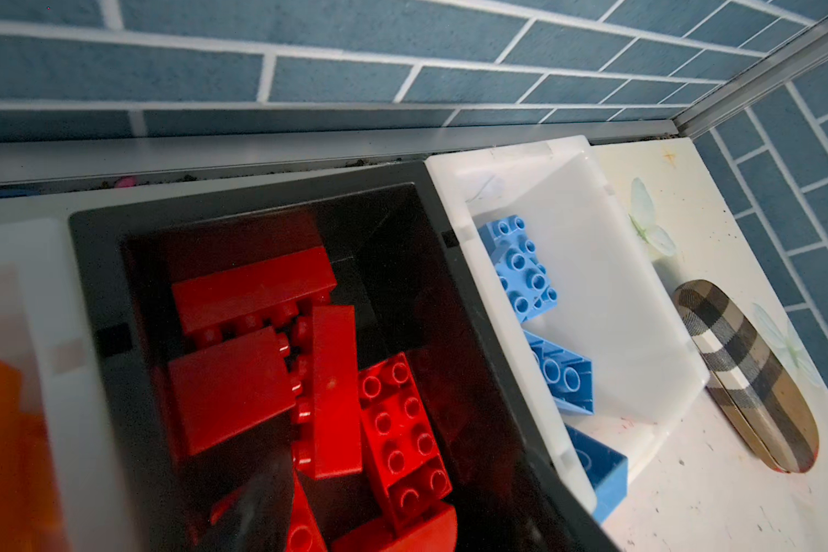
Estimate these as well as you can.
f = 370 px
Where would you grab the white bin @ (614,321), its left or right side, to pull it out toward the nearest side edge of the image?
A: left B: right
B
If the white bin @ (614,321) swapped spots with whatever lies at the centre of the frame, would the white bin @ (614,321) head right or left?
A: right B: left
B
